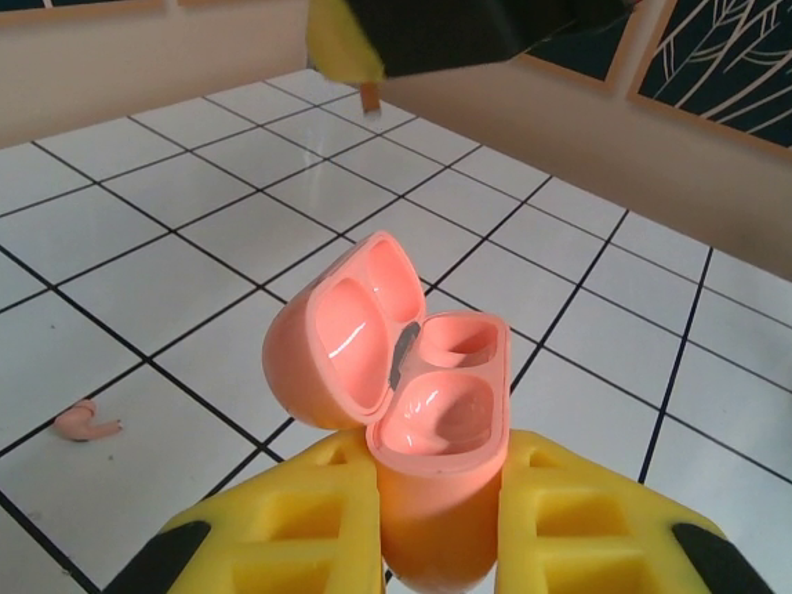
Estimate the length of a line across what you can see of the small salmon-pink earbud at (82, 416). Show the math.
Actual size ≈ 2.2 cm
Endpoints: (76, 403), (93, 438)
Size in the image = √((93 − 76)² + (438 − 403)²) = 39 px
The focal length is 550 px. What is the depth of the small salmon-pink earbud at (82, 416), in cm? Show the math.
Distance from the camera = focal length × actual size / size in the image = 550 × 2.2 / 39 = 31.0 cm
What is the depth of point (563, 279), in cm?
50.9
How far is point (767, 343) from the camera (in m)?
0.49
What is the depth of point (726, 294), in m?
0.54
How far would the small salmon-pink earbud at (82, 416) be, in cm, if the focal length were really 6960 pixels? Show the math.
Distance from the camera = focal length × actual size / size in the image = 6960 × 2.2 / 39 = 392.6 cm
